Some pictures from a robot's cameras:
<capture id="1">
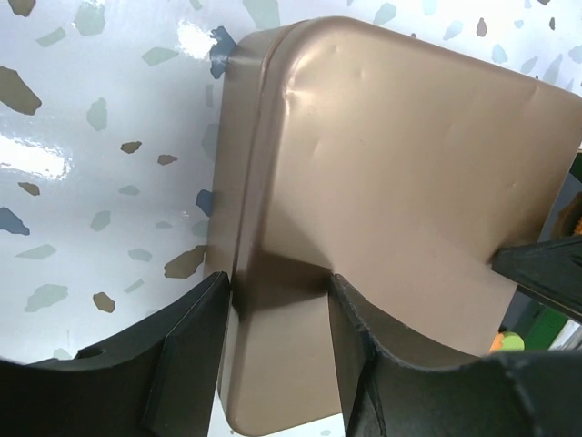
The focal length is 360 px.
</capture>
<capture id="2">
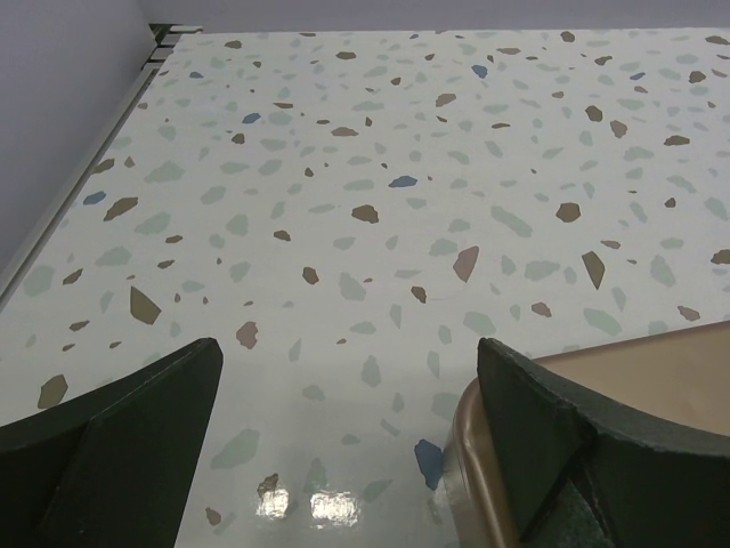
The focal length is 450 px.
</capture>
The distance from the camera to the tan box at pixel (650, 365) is 15.3 centimetres.
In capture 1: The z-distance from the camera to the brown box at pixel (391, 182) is 14.3 centimetres.
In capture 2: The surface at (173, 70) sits 41.1 centimetres from the camera.
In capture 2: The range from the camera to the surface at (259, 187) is 31.2 centimetres.
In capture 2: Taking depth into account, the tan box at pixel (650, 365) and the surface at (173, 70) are 44.3 centimetres apart.
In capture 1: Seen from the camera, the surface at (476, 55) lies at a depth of 22.2 centimetres.
